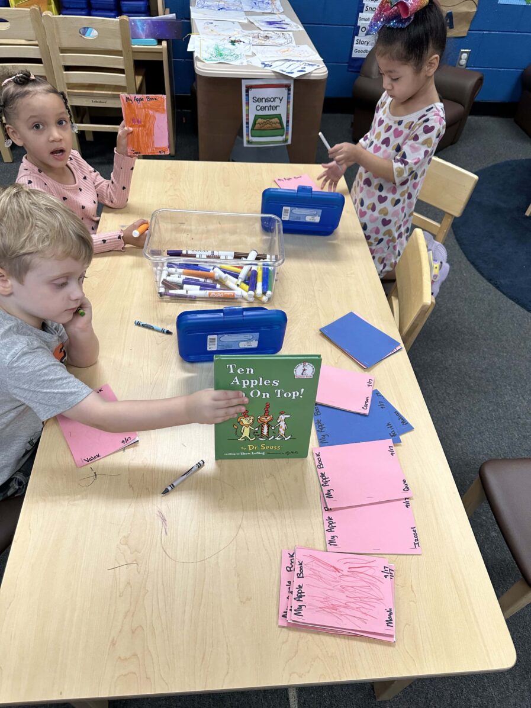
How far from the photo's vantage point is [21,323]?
928 millimetres

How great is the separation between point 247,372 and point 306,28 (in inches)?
142

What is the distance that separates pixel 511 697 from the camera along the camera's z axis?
51.6 inches

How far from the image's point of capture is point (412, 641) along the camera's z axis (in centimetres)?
74

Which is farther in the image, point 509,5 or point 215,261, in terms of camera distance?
point 509,5

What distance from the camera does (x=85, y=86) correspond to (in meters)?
2.87

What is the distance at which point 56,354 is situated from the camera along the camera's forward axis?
1.03 meters

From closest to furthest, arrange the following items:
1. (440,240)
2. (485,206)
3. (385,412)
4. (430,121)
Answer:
(385,412) → (430,121) → (440,240) → (485,206)

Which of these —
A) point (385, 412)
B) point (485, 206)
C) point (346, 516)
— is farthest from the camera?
point (485, 206)

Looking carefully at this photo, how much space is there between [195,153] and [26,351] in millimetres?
2786

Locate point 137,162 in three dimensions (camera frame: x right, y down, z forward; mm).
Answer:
(-479, -718, 1741)

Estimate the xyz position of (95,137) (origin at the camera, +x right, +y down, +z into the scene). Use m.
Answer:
(-1.23, -1.58, 3.37)

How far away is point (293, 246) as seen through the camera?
147 centimetres

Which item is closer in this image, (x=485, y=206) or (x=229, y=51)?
(x=229, y=51)

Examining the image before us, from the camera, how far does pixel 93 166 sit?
10.2 ft

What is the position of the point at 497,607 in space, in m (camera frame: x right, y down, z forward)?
(0.39, 0.43, 0.79)

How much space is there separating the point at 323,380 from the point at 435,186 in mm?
1009

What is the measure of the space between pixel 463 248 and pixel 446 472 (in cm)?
220

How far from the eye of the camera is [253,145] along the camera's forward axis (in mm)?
2291

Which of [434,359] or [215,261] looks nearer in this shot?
[215,261]

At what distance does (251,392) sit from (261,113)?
6.26ft

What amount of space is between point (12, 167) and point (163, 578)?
3.06m

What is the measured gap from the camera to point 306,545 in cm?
83
